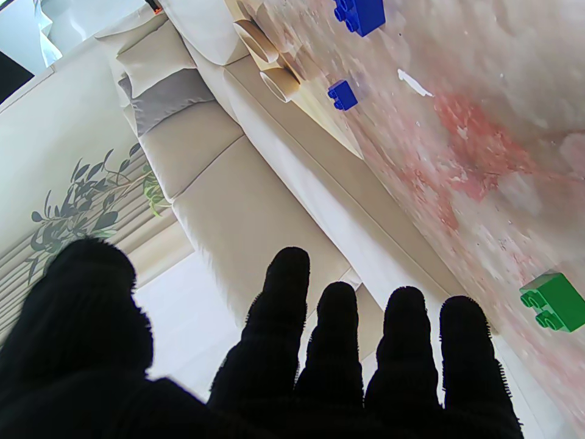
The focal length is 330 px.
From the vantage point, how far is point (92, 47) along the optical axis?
94.2cm

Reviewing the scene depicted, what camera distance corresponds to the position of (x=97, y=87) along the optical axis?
0.874 m

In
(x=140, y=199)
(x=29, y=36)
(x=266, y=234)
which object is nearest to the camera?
(x=266, y=234)

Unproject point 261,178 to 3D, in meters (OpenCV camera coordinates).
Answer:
(-0.060, -0.080, 0.654)

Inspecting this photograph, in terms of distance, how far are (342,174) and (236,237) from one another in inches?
8.86

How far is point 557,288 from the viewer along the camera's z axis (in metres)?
0.202

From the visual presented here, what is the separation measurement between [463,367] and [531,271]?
19.3 centimetres

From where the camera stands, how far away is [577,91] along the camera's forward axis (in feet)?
0.389

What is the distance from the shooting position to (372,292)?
51.8cm

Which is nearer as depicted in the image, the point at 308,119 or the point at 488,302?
the point at 488,302

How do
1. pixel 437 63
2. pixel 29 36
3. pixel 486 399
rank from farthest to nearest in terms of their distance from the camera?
pixel 29 36 → pixel 437 63 → pixel 486 399

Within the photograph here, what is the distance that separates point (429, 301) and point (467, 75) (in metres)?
0.396

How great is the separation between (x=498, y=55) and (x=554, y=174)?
0.209ft

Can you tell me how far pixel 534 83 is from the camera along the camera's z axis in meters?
0.136

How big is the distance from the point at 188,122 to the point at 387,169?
19.06 inches

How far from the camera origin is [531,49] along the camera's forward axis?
127 millimetres

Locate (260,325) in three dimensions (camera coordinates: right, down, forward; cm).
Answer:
(-0.9, 3.2, 10.1)

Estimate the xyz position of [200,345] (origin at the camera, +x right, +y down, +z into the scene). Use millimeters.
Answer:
(-160, 219, 585)

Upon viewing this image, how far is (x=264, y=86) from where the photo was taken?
2.498 ft

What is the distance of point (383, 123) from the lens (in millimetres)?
356

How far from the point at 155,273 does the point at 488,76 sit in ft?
2.008

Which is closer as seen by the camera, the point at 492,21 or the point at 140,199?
the point at 492,21
